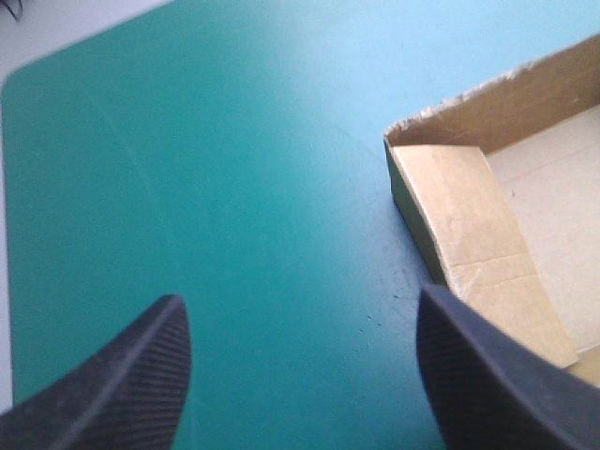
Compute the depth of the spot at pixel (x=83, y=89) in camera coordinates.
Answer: Roughly 547 mm.
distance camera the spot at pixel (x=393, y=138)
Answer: I'd estimate 325 mm.
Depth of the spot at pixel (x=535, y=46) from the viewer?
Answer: That's 429 mm.
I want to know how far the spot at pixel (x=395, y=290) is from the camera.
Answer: I'd say 406 mm.
